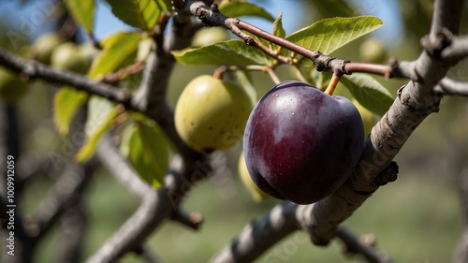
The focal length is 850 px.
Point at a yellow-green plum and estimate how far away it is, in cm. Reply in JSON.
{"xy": [212, 113], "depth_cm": 45.4}
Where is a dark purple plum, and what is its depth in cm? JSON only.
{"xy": [301, 142], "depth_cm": 35.4}
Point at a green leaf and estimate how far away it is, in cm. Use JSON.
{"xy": [223, 54], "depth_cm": 40.8}
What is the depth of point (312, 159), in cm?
35.5
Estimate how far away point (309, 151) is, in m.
0.35
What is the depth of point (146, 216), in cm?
56.8
